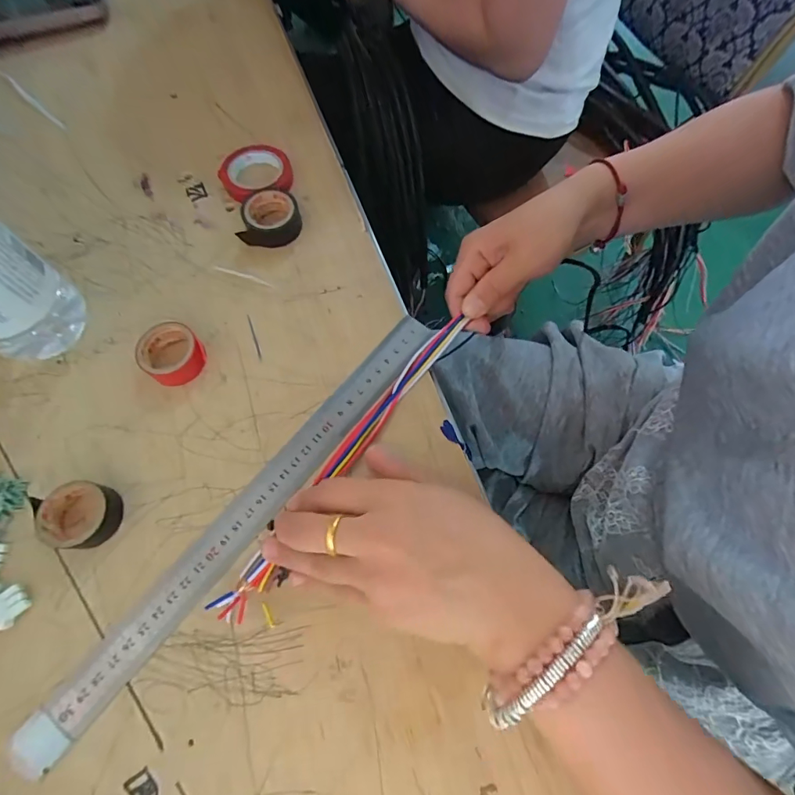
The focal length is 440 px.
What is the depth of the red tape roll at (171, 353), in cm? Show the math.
Endpoints: (135, 354), (206, 354)
Physical size ≈ 4.7 cm
Apparent size = 206 - 135 = 71 px
Distance from the camera = focal length · physical size / apparent size = 440 · 4.7 / 71 = 29.1 cm
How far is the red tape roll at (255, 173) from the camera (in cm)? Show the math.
Endpoints: (219, 180), (291, 163)
Physical size ≈ 6.0 cm
Apparent size = √((291 - 219)² + (180 - 163)²) = 74 px
Distance from the camera = focal length · physical size / apparent size = 440 · 6.0 / 74 = 35.7 cm
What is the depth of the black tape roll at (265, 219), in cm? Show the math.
Endpoints: (236, 233), (300, 233)
Physical size ≈ 4.9 cm
Apparent size = 300 - 236 = 64 px
Distance from the camera = focal length · physical size / apparent size = 440 · 4.9 / 64 = 33.7 cm
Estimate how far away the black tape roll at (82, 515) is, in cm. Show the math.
Endpoints: (33, 514), (124, 514)
Physical size ≈ 5.2 cm
Apparent size = 124 - 33 = 91 px
Distance from the camera = focal length · physical size / apparent size = 440 · 5.2 / 91 = 25.1 cm
